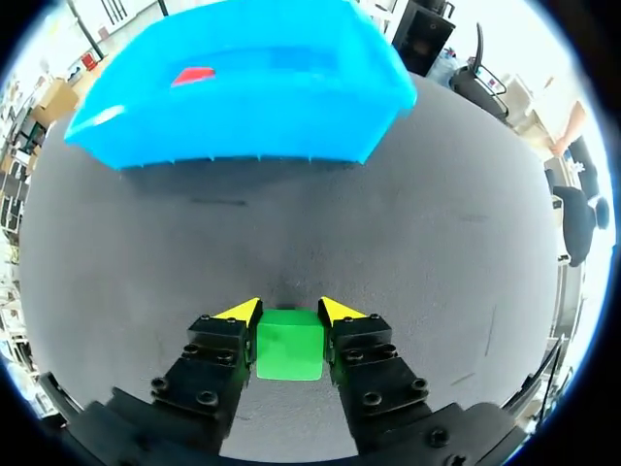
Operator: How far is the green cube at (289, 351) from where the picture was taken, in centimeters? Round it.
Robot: About 8 cm
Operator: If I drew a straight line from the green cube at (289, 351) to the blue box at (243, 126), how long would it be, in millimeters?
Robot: About 113 mm
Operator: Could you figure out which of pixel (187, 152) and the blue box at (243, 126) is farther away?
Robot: Pixel (187, 152)
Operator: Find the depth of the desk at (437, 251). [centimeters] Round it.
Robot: About 12 cm
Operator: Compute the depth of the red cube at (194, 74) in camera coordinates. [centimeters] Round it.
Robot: About 11 cm
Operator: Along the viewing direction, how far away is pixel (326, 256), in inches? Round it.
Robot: About 5 in
